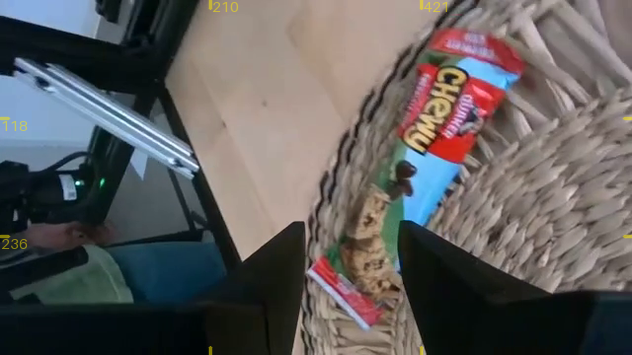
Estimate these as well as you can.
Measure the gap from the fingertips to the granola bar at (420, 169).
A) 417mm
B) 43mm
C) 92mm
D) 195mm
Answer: B) 43mm
